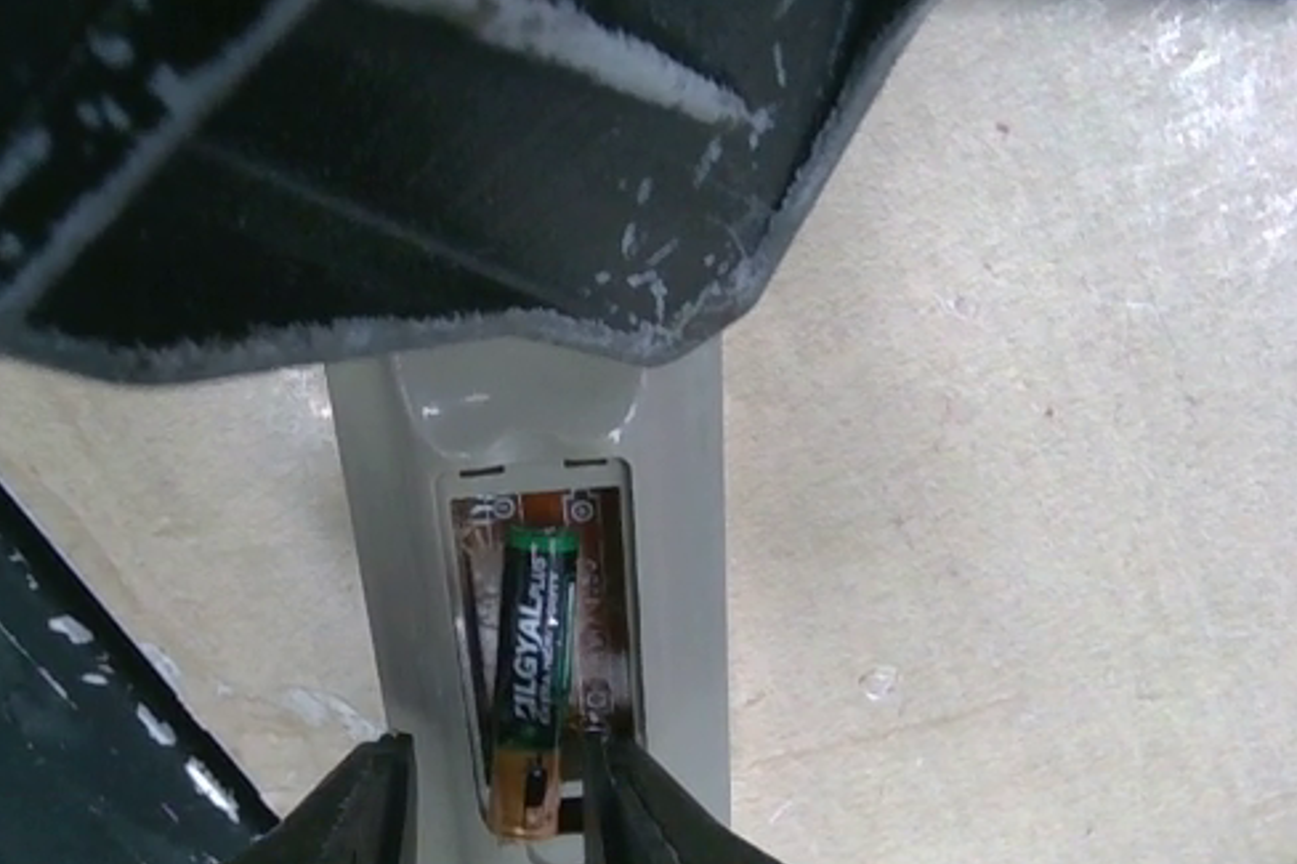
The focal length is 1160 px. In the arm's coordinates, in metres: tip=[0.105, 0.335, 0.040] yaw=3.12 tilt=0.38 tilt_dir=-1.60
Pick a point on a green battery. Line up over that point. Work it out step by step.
Green battery: pixel (538, 548)
Spot straight below the gripper: (501, 721)
Offset right in the picture ≈ 0.005 m
Offset up in the picture ≈ 0.025 m
Picture right, in the arm's axes = (cos(yaw), sin(yaw)) = (cos(3.12), sin(3.12)) = (-1.000, 0.022)
Picture up, in the arm's axes = (-sin(yaw), cos(yaw)) = (-0.022, -1.000)
Move = offset right × picture right + offset up × picture up = 0.005 × (-1.000, 0.022) + 0.025 × (-0.022, -1.000) = (-0.006, -0.025) m
Goal = tip + move = (0.105, 0.335) + (-0.006, -0.025) = (0.099, 0.310) m
Length of the move = √((-0.006)² + (-0.025)²) = 0.026 m
Lined up before moving (within 0.02 m)? 0.026 ≥ 0.02, so no
